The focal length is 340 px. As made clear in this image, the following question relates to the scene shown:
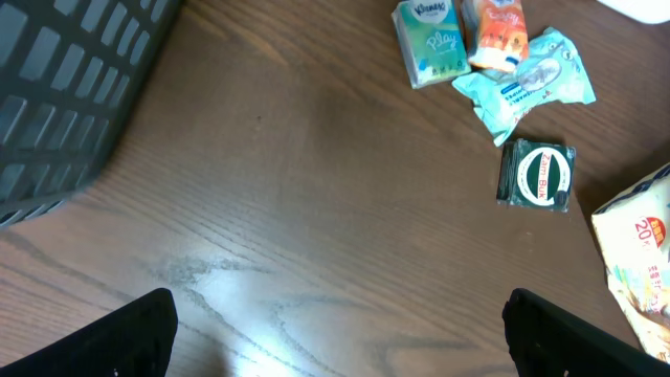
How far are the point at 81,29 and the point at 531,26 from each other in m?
0.378

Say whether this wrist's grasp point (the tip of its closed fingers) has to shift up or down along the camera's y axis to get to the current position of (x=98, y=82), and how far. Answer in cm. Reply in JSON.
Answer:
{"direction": "up", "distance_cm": 10.2}

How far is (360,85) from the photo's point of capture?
1.056ft

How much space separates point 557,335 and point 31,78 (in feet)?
0.754

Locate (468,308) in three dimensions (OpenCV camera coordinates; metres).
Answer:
(0.132, 0.121, 0.343)

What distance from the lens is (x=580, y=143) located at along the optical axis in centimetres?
35.2

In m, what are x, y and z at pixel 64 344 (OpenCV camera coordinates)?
(-0.051, 0.029, 0.063)

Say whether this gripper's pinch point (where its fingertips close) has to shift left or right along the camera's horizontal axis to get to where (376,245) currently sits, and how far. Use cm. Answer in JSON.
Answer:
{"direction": "right", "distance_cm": 3.8}

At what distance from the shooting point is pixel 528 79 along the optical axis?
0.305 m

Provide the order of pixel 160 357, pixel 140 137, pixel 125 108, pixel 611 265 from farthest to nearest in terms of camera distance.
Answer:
pixel 611 265 > pixel 140 137 > pixel 125 108 > pixel 160 357

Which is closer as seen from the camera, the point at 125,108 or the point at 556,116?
the point at 125,108

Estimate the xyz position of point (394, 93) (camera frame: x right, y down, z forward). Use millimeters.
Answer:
(54, -92, 326)

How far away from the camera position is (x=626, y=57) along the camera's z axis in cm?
35.5

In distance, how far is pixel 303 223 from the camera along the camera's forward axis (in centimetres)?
32.0

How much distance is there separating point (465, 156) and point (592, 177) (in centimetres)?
14.4

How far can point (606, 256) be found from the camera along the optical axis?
34.7cm

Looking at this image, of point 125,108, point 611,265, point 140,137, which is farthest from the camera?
point 611,265

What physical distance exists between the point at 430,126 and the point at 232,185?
0.197 m

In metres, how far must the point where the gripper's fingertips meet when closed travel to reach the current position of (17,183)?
0.201

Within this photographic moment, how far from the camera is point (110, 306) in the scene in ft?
0.989

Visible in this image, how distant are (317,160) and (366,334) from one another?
175mm

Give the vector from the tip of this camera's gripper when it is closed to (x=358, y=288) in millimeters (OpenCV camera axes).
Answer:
(21, 62, 233)

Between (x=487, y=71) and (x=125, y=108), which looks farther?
(x=487, y=71)

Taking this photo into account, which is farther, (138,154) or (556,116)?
(556,116)

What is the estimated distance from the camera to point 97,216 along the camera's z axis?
0.977 feet

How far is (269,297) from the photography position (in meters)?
0.318

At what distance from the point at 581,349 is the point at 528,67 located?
0.307 meters
